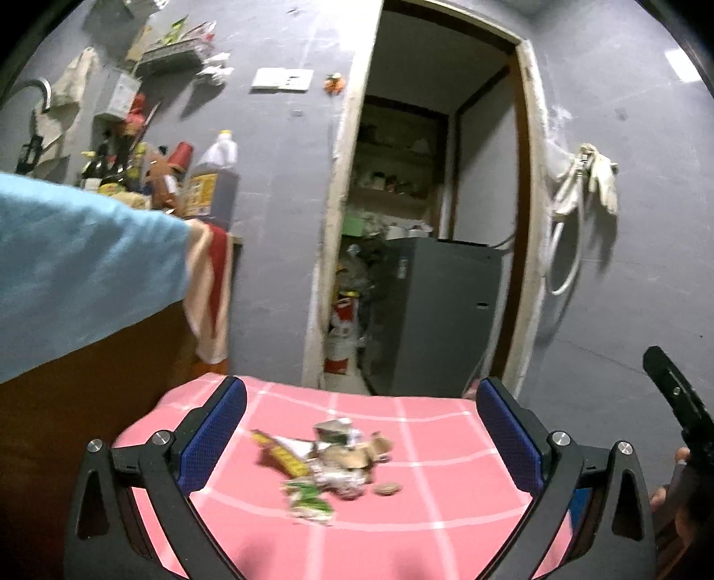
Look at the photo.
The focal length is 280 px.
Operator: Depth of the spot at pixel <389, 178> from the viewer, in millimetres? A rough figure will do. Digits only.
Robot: 1947
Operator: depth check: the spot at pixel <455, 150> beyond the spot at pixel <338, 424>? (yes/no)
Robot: Yes.
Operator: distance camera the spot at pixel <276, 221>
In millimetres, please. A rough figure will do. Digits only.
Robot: 668
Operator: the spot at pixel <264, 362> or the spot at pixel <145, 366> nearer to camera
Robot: spot at pixel <145, 366>
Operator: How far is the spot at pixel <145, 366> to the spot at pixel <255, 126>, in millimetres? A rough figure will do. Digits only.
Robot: 669
